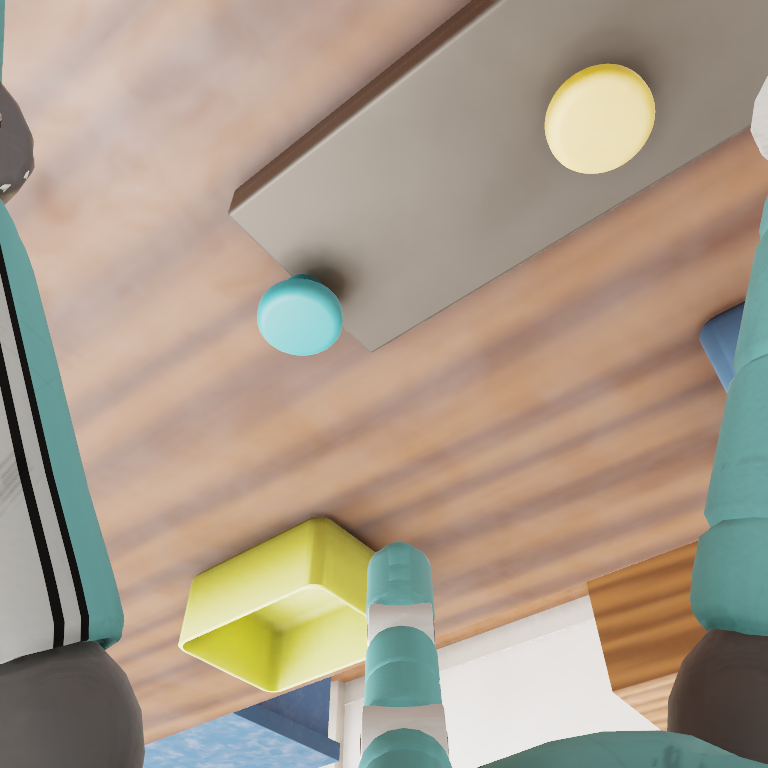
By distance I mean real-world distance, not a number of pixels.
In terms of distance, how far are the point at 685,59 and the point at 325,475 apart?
0.271 meters

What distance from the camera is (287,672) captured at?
1.609 feet

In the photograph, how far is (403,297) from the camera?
29.9 centimetres

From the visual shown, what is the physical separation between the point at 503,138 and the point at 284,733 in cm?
197.0

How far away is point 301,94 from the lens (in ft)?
0.857

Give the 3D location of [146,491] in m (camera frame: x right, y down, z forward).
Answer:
(-0.140, 0.063, 0.418)

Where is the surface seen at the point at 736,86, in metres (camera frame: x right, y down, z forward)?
(0.119, -0.101, 0.240)

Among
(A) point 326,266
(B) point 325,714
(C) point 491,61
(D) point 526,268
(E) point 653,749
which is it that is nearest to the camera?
(E) point 653,749

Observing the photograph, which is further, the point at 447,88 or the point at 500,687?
the point at 500,687

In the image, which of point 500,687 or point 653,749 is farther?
point 500,687

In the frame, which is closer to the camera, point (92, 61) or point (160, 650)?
point (92, 61)

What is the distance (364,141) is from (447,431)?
17.7cm

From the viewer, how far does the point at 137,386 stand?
0.360m

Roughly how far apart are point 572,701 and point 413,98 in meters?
2.079

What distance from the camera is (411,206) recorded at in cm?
27.0

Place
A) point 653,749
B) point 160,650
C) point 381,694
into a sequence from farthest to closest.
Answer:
point 160,650 > point 381,694 > point 653,749

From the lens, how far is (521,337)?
0.340m

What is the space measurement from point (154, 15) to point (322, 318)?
0.119m

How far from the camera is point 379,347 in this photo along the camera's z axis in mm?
318

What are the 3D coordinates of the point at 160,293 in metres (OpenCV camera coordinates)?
(-0.101, -0.041, 0.321)

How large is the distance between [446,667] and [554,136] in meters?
2.325

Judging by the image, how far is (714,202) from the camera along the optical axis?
0.292 m

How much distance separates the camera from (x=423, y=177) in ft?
0.860
